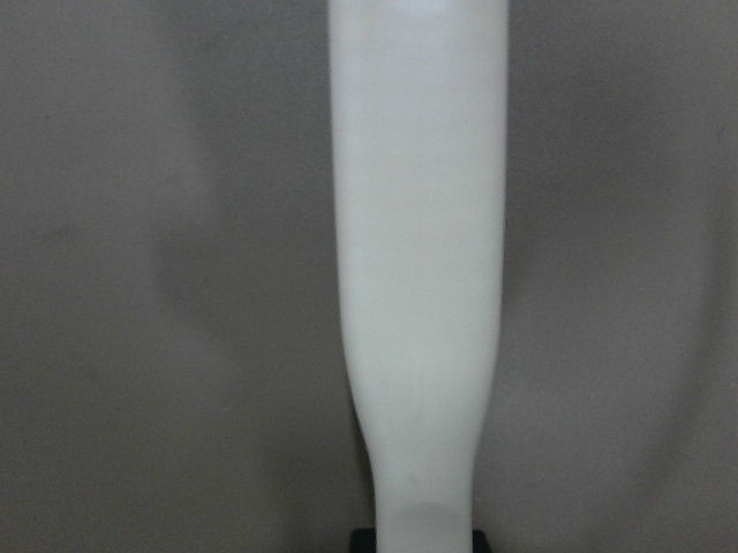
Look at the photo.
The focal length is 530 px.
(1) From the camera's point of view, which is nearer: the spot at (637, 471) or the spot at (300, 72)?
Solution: The spot at (300, 72)
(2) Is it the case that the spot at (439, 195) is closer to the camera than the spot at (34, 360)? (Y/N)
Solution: Y
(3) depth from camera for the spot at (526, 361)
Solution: 8.3 in
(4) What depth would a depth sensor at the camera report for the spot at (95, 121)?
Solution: 7.5 in
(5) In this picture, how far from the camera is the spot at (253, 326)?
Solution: 8.2 in
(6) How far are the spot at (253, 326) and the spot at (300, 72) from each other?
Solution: 3.8 in
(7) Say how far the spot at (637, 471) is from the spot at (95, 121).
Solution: 9.9 in
